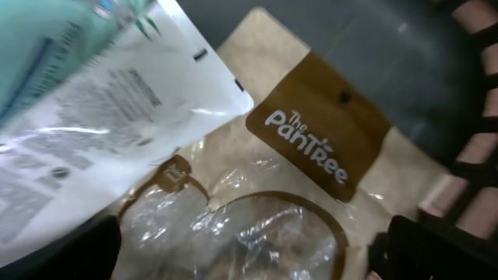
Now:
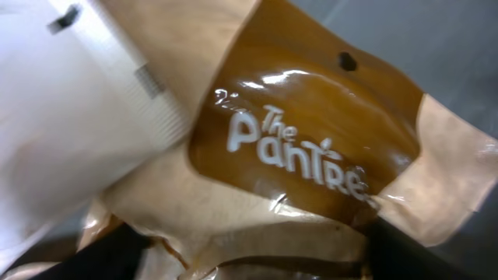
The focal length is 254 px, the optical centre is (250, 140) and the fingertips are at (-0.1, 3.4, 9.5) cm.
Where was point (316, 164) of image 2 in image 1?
[310, 146]
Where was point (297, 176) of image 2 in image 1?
[294, 146]
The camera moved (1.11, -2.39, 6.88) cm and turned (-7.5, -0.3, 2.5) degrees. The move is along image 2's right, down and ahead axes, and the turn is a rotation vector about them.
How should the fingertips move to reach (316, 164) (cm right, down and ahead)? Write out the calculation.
Same point in image 1: (310, 146)
Lens distortion: small
With the camera's turn undone = (310, 146) rotated by (7.5, 0.3, -2.5) degrees = (311, 110)
Shift in y = 110 - 164 = -54 px
Pixels from centre = 110 - 140 = -30 px
Depth = (focal length * move down - pixels from centre * move ahead) / shift = (254 * (-2.39) - (-30) * 6.88) / (-54) = (-607.06 - (-206.4)) / (-54) = -400.66 / (-54) = 7.4 cm
Right of the camera = (x - centre x) * depth / focal length = (316 - 250) * 7.4 / 254 = 1.9 cm
Down from the camera = (y - centre y) * depth / focal length = (164 - 140) * 7.4 / 254 = 0.7 cm
From the fingertips = (right, down, depth) - fingertips = (1.9, 0.7, 7.4) - (-0.1, 3.4, 9.5) = (2.0, -2.7, -2.1) cm
Between the fingers? no
